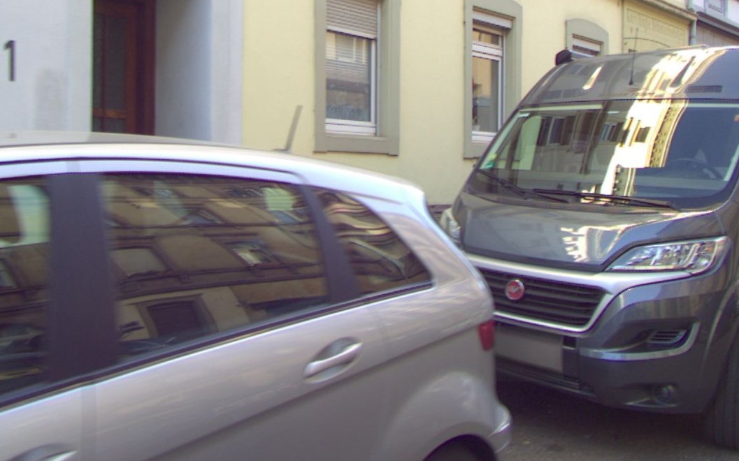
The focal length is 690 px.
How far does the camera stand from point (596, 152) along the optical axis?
6.25 m

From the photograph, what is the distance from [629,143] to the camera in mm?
6071

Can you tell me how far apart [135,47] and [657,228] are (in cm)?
517

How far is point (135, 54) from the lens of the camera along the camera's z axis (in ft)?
22.5

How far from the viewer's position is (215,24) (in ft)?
20.2

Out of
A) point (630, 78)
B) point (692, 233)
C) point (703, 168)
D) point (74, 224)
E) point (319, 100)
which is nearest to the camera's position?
point (74, 224)

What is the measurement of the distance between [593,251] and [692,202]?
2.31 feet

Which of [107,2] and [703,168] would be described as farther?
[107,2]

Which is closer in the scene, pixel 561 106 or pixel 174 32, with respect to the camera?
pixel 561 106

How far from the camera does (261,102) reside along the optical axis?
6.68 m

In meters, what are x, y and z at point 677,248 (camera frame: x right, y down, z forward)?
(1.71, 0.08, 4.21)

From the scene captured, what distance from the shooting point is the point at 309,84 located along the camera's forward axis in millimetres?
7131

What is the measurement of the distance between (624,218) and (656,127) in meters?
4.06

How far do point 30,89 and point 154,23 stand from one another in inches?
83.7

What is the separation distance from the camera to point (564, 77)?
5.68 meters

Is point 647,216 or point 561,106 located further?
point 561,106

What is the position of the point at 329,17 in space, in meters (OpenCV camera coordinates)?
(-0.44, -2.25, 7.46)

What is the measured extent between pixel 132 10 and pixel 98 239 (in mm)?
4566

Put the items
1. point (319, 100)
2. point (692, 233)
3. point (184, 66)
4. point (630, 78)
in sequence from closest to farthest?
point (692, 233) < point (630, 78) < point (184, 66) < point (319, 100)

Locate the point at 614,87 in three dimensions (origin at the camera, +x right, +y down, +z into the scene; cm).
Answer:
(176, -101, 528)

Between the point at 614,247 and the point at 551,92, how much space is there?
6.35ft

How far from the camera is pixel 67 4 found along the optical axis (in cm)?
511

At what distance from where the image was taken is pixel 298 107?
23.1ft
